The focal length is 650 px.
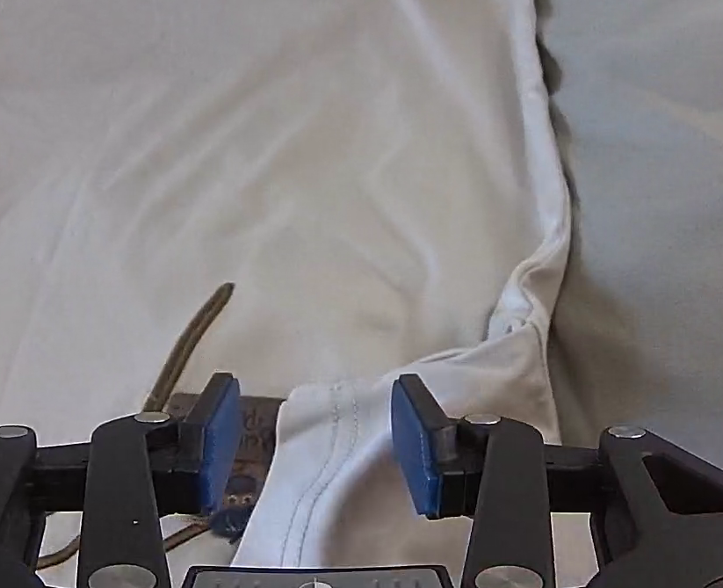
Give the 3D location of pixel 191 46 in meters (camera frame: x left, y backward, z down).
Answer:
(0.088, -0.314, -0.128)

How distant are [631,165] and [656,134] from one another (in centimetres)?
1.5

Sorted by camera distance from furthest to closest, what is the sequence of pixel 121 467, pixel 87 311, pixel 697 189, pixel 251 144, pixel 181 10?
pixel 181 10
pixel 251 144
pixel 87 311
pixel 697 189
pixel 121 467

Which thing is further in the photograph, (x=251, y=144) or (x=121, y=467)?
(x=251, y=144)

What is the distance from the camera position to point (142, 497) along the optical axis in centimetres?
7.1

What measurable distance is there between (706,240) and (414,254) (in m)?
0.099

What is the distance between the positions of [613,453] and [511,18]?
0.837ft

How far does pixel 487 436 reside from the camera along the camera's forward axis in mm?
93

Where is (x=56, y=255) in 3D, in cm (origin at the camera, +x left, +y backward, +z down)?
(12.7, -25.2, -1.5)

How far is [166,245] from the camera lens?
0.244 m

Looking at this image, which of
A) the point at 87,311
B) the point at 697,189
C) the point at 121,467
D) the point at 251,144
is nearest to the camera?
the point at 121,467

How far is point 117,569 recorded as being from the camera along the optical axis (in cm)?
5.8

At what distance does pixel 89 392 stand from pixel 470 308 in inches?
5.20

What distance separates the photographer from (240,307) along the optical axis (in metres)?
0.220

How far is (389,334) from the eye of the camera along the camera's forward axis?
20.5cm

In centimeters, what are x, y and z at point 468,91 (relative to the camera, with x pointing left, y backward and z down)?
(-4.7, -27.0, -8.6)

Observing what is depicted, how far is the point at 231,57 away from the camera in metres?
0.304

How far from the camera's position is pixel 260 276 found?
0.227 m

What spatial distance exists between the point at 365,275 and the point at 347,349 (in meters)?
0.030

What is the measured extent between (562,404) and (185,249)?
0.146 metres

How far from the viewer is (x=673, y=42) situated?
21.6 cm

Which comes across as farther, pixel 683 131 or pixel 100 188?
pixel 100 188
